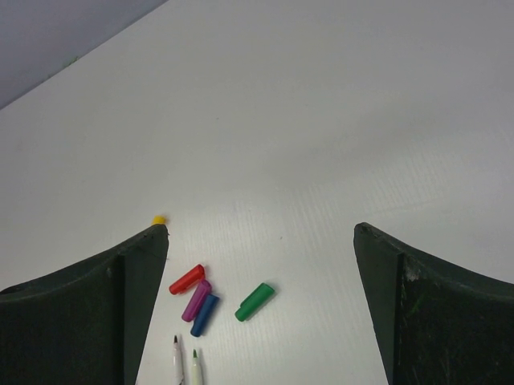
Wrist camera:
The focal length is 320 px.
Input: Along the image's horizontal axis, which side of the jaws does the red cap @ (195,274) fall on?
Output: Left
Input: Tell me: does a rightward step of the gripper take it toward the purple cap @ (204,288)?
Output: No
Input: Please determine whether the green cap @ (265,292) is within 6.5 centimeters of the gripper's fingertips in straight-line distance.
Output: No
